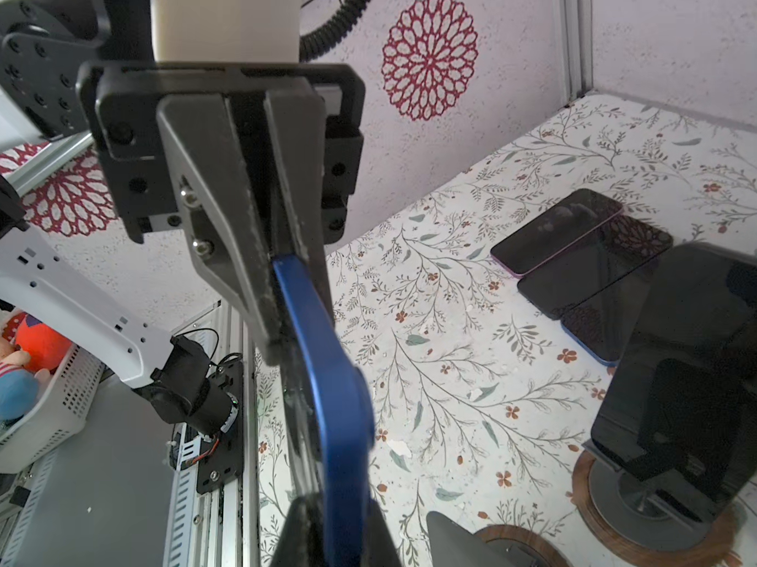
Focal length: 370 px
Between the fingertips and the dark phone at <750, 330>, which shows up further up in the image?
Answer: the dark phone at <750, 330>
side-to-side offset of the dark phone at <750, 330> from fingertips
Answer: 19.3 cm to the right
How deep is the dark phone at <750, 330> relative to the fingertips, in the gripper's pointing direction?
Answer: 8.5 cm
